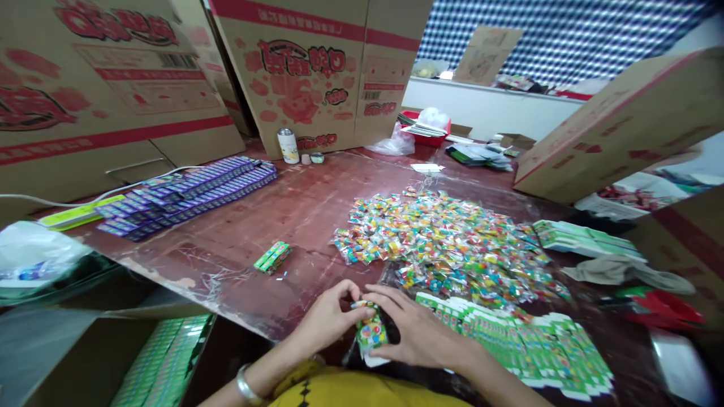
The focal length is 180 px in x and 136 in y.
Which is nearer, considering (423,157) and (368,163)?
(368,163)

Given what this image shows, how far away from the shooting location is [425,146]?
119.9 centimetres

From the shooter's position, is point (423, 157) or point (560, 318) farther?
point (423, 157)

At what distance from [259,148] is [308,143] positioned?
33.3 centimetres

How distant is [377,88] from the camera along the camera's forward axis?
82.6 centimetres

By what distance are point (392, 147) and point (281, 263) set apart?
0.916 metres

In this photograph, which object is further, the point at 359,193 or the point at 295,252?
the point at 359,193

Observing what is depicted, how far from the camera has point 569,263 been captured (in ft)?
1.823

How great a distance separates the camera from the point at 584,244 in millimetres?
550

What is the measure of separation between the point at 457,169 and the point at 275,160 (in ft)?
3.163

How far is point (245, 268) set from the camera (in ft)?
1.415

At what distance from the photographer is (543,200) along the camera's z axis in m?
0.844

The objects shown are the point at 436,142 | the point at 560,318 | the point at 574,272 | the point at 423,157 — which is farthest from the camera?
the point at 436,142

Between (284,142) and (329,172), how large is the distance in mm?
240

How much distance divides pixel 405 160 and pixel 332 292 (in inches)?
36.84

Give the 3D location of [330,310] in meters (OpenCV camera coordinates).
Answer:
(-0.054, 0.219, 0.270)

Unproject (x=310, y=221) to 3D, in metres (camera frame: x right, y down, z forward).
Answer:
(-0.179, 0.082, 0.571)

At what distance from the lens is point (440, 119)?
1335 millimetres

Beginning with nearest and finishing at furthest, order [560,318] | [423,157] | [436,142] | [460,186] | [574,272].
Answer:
1. [560,318]
2. [574,272]
3. [460,186]
4. [423,157]
5. [436,142]

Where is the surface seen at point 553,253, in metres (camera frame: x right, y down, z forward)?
(0.626, 0.227, 0.592)

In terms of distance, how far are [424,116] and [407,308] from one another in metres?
1.517

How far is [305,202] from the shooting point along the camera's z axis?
63.4 cm

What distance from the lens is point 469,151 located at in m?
1.089
